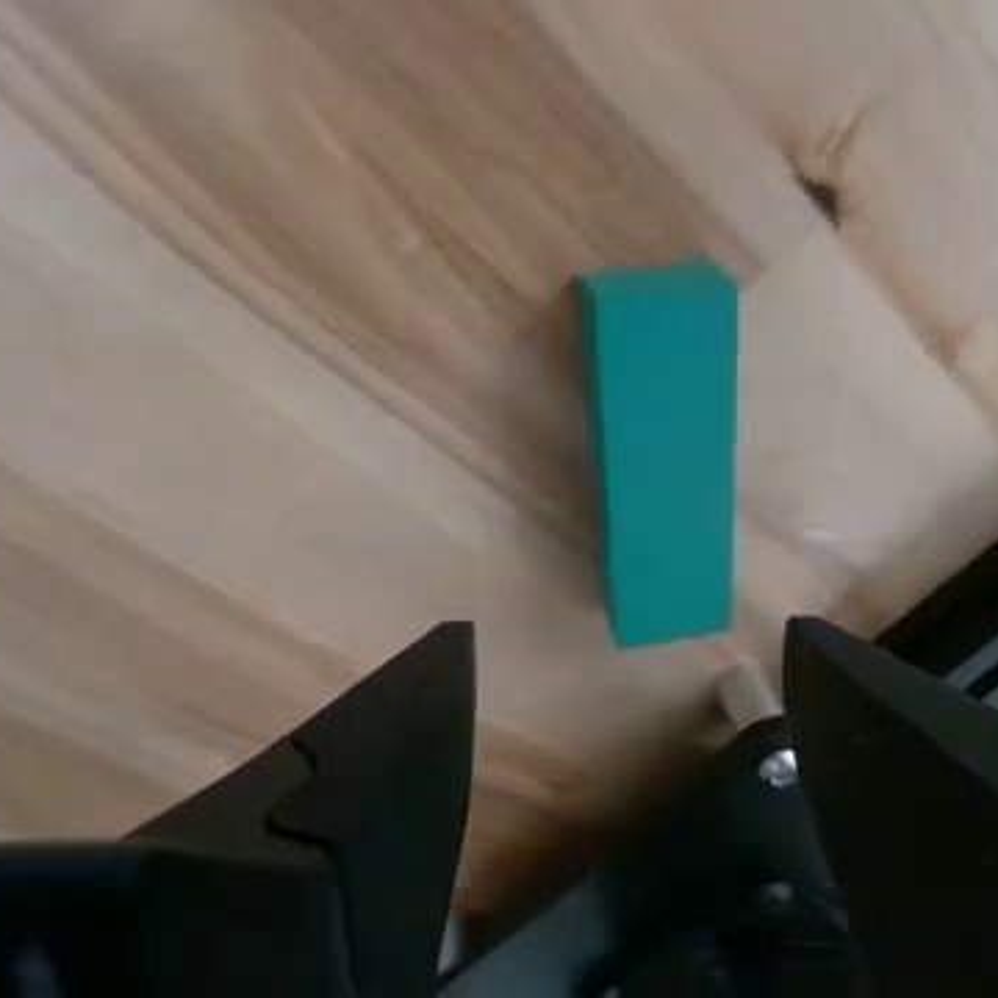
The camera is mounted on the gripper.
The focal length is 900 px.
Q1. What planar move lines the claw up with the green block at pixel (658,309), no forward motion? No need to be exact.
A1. 0.01 m right and 0.03 m up

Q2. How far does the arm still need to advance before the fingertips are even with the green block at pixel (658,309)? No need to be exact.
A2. approximately 0.05 m

